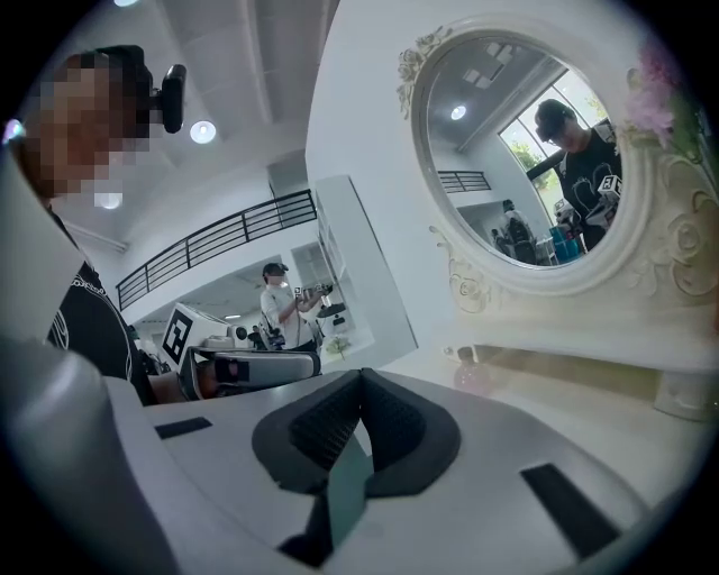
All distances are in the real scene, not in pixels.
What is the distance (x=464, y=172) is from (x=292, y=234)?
3.246 metres

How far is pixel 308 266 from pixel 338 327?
154.7 cm

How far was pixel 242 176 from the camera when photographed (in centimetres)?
325.7

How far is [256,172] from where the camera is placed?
132.15 inches

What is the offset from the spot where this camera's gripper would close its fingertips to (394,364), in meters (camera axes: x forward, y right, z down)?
(0.484, 0.134, 0.238)

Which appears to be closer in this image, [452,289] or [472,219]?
[472,219]

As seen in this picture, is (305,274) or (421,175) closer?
(421,175)

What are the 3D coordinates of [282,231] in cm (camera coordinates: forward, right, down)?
(308.1, -153.4, -106.9)

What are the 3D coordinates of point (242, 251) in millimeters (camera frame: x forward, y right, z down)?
(2895, -2318, -690)

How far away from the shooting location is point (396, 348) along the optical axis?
1005 mm

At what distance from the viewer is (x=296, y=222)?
326.5cm

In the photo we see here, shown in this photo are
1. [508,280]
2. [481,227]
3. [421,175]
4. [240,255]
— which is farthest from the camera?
[240,255]

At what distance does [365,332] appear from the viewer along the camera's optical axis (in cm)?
122.5

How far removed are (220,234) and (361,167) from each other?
12.078 feet

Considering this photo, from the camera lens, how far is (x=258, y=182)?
3.358m

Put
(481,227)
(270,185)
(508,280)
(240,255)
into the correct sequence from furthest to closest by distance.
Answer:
(270,185)
(240,255)
(481,227)
(508,280)

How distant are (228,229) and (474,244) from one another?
422.0 centimetres

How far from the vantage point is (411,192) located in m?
0.545

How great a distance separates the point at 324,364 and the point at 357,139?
1289 millimetres

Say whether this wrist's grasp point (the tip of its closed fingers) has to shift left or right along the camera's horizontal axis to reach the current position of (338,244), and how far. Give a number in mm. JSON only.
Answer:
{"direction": "left", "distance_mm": 130}

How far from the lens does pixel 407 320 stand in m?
1.035

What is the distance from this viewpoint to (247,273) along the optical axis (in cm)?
304.7

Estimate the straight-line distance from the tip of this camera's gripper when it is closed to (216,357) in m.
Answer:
0.137

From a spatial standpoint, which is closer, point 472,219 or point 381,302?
point 472,219

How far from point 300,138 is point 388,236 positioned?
4.262m

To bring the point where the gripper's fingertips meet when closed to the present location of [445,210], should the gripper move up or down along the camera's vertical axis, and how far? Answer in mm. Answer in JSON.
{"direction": "up", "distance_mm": 276}

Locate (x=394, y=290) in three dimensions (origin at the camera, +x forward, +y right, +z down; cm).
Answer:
(104.8, 21.4, 2.6)
